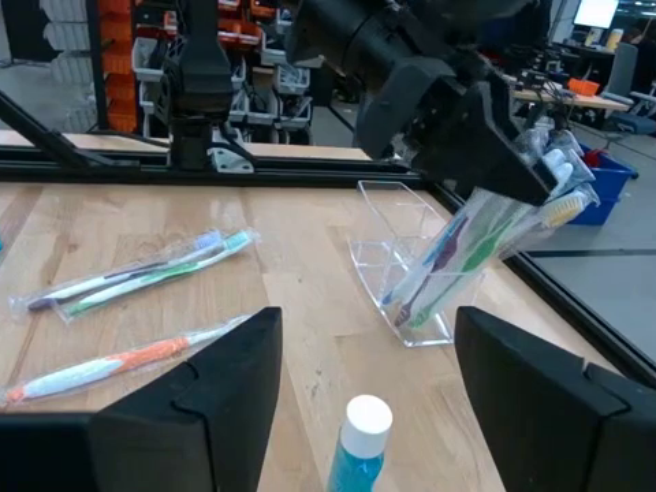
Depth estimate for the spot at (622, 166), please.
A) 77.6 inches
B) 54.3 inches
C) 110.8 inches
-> C
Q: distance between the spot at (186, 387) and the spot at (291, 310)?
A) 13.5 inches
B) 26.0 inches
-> A
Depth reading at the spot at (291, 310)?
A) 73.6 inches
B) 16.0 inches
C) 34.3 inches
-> B
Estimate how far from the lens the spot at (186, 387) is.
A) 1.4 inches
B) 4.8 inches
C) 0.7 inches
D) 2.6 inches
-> D
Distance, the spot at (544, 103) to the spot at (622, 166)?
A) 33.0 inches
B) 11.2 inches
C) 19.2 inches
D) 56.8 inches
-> A
